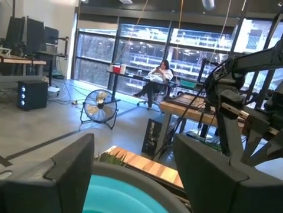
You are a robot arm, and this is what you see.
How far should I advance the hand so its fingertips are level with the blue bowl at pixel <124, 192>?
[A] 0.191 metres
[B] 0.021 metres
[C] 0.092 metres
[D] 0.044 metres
[C] 0.092 metres
